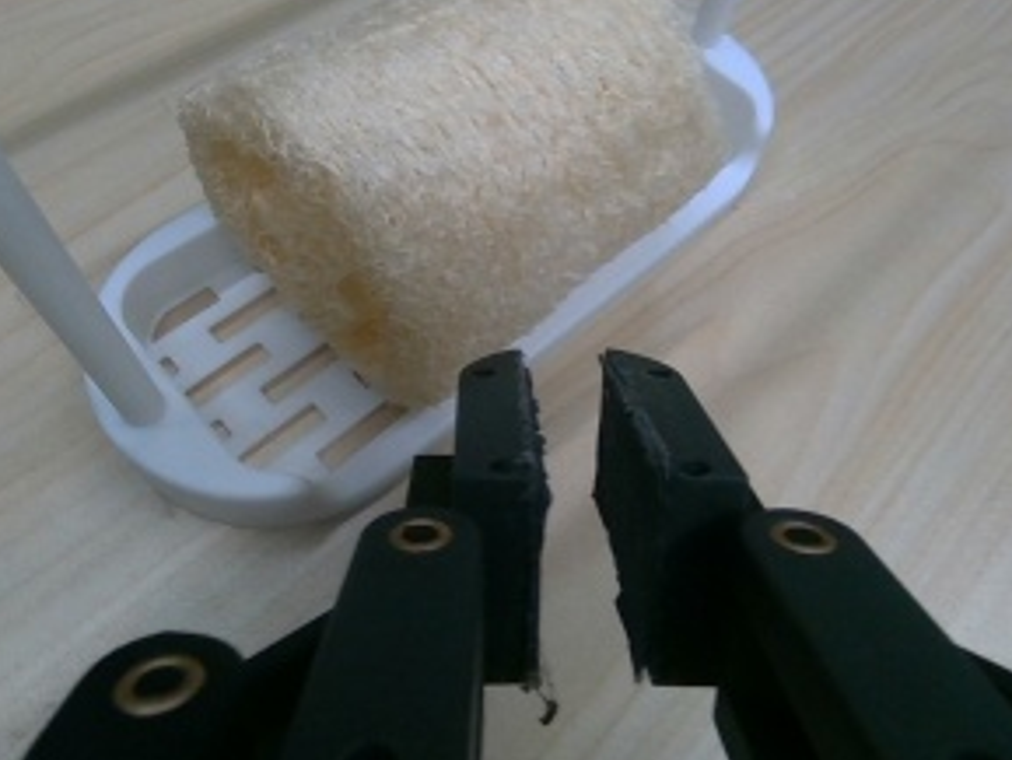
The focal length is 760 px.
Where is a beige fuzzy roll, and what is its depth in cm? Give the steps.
Pixel: (442, 152)
Opposite edges: (368, 13), (580, 279)
Size in the image = √((580 - 368)² + (279 - 13)²) = 340 px
Physical size ≈ 5.3 cm
Distance = focal length · physical size / size in the image = 760 · 5.3 / 340 = 11.8 cm
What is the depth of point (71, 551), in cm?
13.4
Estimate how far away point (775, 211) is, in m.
0.185
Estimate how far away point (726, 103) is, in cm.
18.6
